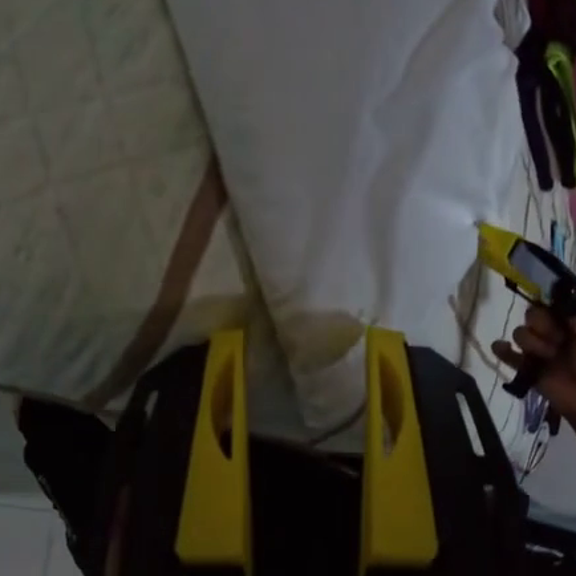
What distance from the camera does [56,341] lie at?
0.14 meters

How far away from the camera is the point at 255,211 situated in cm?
18.5

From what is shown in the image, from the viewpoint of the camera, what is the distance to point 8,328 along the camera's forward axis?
0.13 meters

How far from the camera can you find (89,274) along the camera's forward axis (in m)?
0.14

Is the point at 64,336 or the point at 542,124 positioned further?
the point at 542,124

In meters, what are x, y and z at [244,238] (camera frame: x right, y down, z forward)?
(-0.022, -0.026, 0.191)

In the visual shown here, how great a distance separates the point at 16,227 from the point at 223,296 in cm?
10.2

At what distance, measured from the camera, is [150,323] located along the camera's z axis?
6.49 inches

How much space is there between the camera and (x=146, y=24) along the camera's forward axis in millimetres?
144

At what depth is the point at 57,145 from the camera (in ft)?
0.42

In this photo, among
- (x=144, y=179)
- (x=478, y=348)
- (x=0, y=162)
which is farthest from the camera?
(x=478, y=348)

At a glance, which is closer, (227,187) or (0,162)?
(0,162)

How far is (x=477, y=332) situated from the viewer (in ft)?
1.73

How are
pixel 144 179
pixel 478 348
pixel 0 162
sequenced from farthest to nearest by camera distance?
pixel 478 348 > pixel 144 179 > pixel 0 162

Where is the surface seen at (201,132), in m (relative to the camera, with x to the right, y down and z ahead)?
(-0.041, -0.075, 0.170)

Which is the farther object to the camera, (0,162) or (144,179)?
(144,179)

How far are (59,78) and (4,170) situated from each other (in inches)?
1.70

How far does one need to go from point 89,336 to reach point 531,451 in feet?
5.66

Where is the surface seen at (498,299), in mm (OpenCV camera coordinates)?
(367, 11, 593)

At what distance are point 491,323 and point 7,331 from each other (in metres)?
0.64

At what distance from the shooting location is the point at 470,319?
1.636ft

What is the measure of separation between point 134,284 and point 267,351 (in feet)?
0.28

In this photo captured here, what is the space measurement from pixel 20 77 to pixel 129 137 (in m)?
0.05
